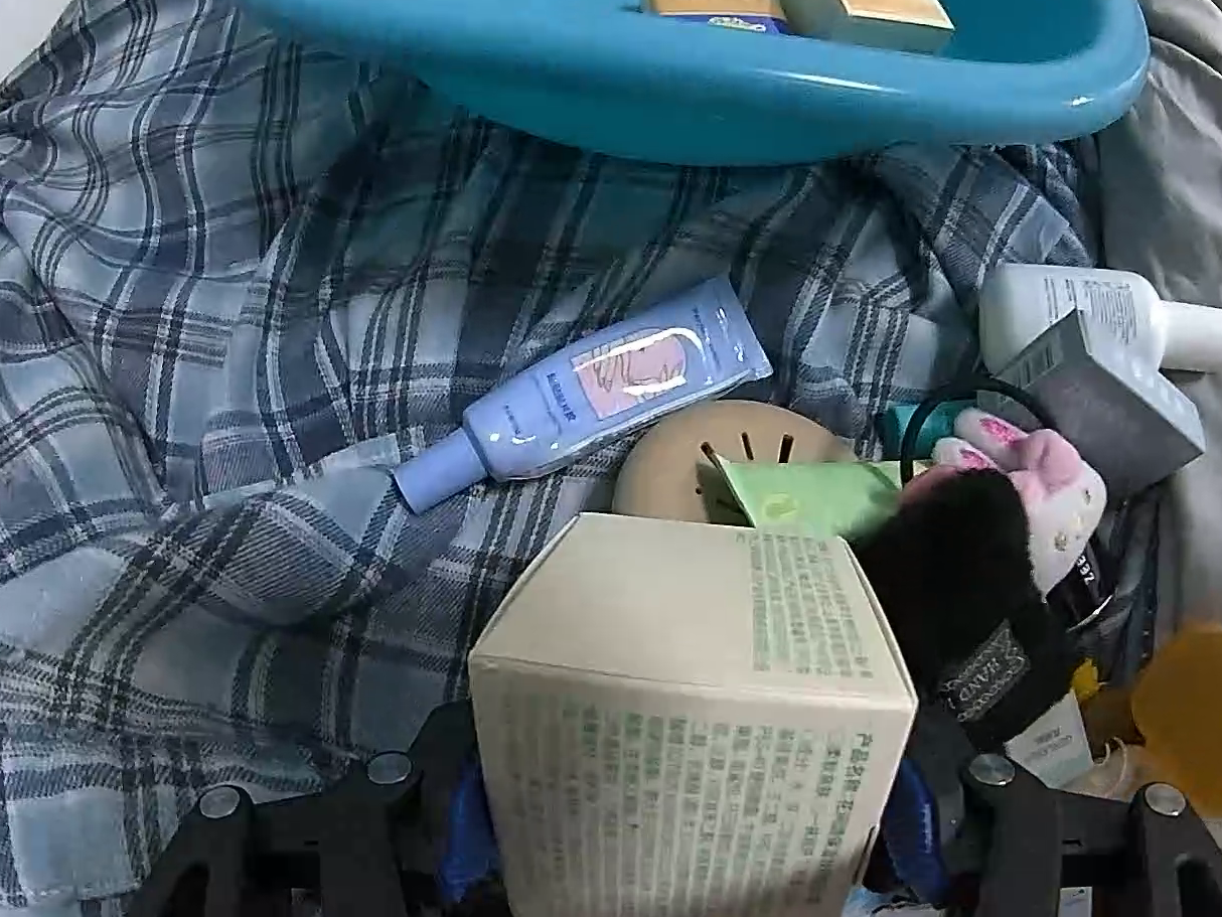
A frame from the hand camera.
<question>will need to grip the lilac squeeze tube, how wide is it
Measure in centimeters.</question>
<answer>Roughly 2.8 cm.</answer>
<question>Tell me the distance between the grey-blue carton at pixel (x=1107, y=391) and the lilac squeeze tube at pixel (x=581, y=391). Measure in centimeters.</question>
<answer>Roughly 14.3 cm.</answer>
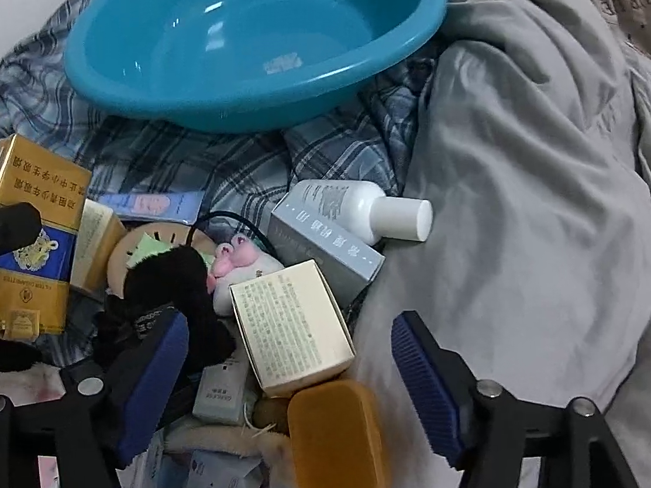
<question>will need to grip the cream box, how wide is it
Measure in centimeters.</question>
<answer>Roughly 4.4 cm.</answer>
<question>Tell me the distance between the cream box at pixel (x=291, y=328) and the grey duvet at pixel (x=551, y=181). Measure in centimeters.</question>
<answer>Roughly 15.2 cm.</answer>
